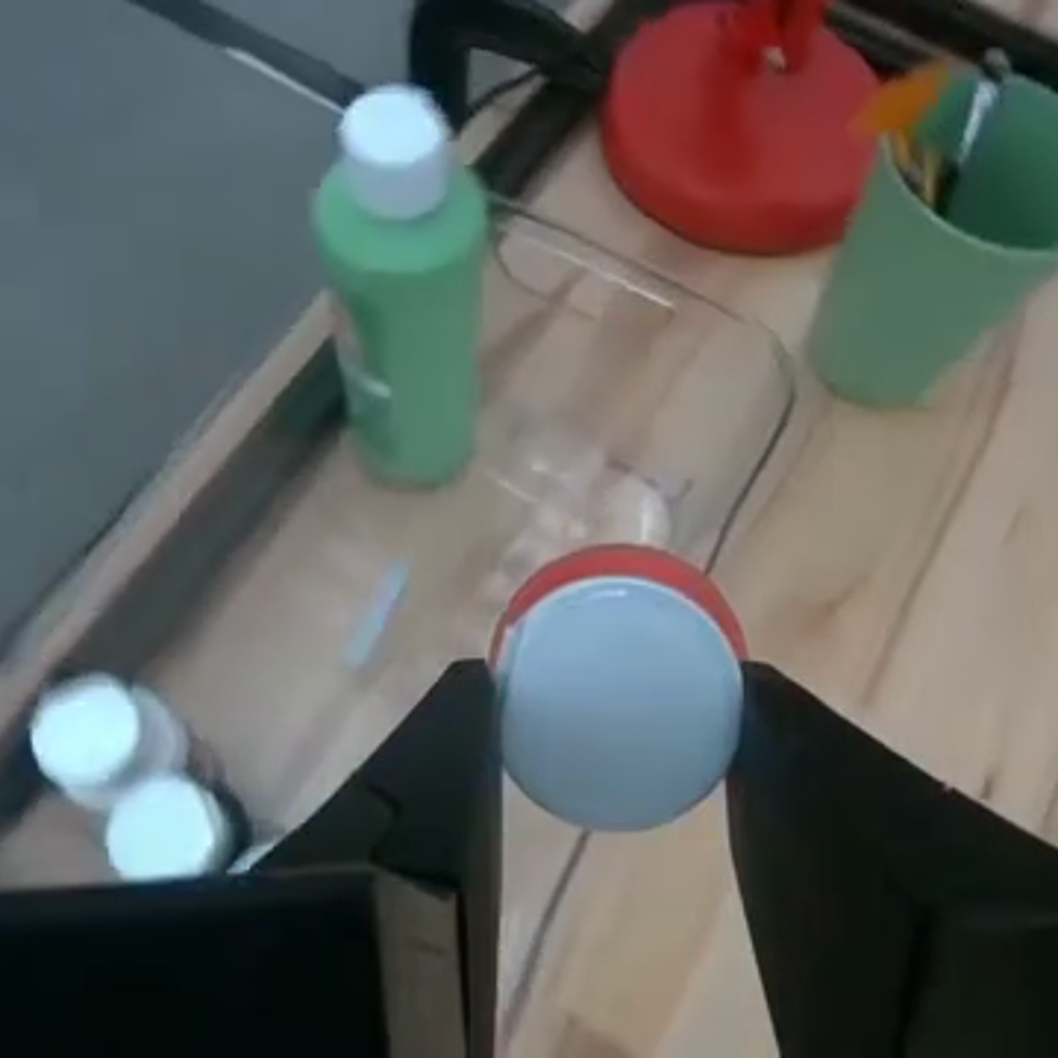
the green bottle z distance from camera = 26.1cm
the green bottle real width = 4.3cm
